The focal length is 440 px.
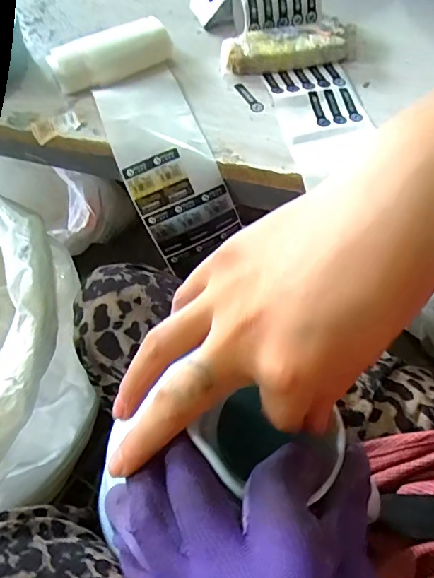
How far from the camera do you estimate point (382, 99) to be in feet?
1.664

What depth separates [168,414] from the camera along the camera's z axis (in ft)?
0.615

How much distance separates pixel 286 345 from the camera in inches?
6.35

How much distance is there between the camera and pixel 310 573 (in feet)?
0.532

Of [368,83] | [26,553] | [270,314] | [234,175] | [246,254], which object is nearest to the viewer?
[270,314]

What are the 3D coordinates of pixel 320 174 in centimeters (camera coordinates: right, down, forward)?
(10.7, -11.8, 45.4)

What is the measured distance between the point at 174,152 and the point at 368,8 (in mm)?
382

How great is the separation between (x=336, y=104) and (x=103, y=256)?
25.68 inches

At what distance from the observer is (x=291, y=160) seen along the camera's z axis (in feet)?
1.517

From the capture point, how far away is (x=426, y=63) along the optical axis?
0.545 meters

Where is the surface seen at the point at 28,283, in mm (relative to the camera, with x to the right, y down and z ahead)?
(-205, -6, 477)

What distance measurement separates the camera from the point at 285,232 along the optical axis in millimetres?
187

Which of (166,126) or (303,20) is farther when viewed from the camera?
(303,20)

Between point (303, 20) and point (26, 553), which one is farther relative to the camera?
point (303, 20)

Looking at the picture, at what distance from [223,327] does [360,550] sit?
0.379ft

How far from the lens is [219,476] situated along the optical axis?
19.4 centimetres

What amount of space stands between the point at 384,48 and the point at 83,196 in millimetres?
577

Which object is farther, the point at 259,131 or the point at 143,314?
the point at 259,131

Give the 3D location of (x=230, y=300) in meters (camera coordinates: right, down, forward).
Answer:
(0.006, 0.005, 0.179)

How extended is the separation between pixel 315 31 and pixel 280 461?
0.512 metres

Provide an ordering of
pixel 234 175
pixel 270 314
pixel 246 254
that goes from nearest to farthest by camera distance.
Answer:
pixel 270 314
pixel 246 254
pixel 234 175

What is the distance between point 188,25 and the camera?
1.918 feet

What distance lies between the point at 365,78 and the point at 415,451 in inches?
16.33
